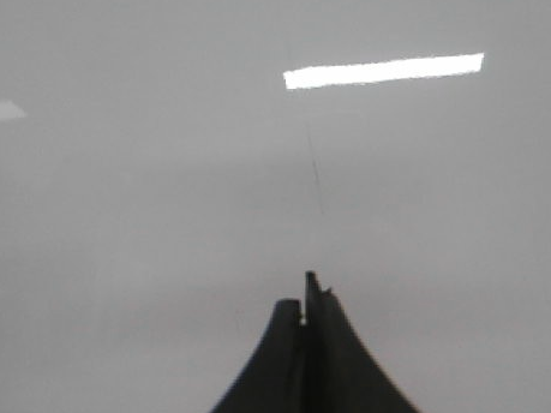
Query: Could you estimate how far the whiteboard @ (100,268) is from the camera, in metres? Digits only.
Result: 0.323
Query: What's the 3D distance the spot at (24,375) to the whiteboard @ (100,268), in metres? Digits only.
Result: 0.073
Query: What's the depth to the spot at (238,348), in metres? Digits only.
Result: 0.320
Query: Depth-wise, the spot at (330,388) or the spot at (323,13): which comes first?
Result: spot at (330,388)
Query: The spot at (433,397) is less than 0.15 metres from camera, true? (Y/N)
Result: N
